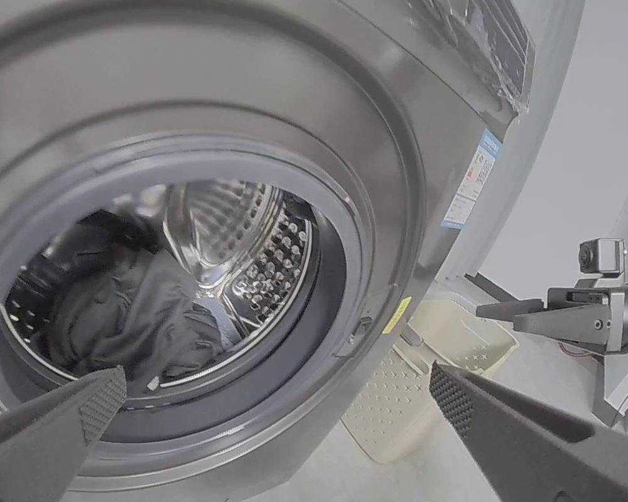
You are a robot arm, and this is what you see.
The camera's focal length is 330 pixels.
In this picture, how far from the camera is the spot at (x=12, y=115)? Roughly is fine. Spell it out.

Four inches

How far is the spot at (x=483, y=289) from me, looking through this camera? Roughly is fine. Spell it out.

Ninety-four inches

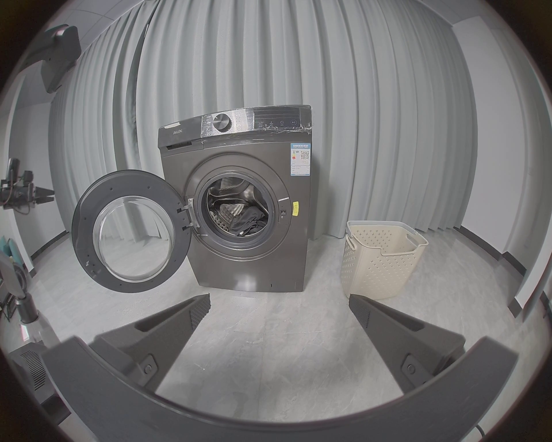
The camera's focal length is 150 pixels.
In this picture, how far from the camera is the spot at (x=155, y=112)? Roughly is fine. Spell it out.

Thirty-one inches

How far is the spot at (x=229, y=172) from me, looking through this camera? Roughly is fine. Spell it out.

Twenty inches

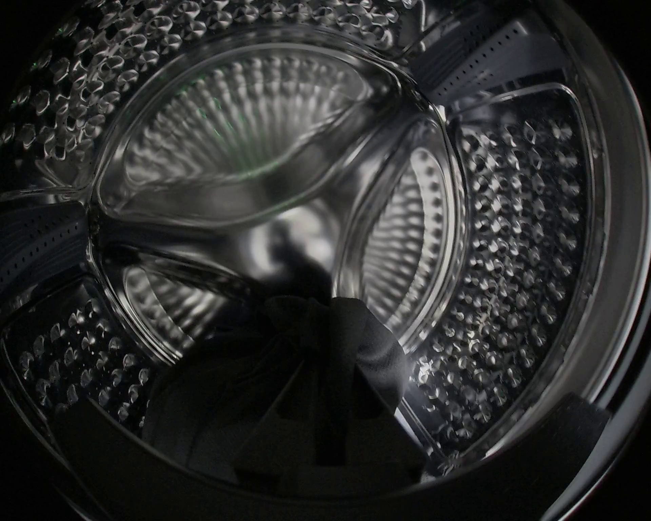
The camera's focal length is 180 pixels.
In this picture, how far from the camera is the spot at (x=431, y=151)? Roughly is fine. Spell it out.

Eight inches

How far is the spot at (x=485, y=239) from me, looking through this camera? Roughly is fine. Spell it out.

Eight inches

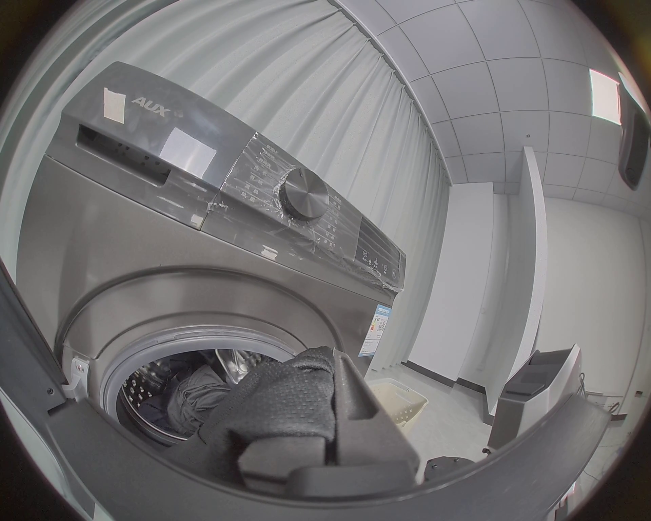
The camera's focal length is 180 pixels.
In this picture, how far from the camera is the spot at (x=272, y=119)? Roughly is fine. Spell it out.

Twenty-five inches

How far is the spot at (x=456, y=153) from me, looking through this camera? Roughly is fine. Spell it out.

Seventy-three inches

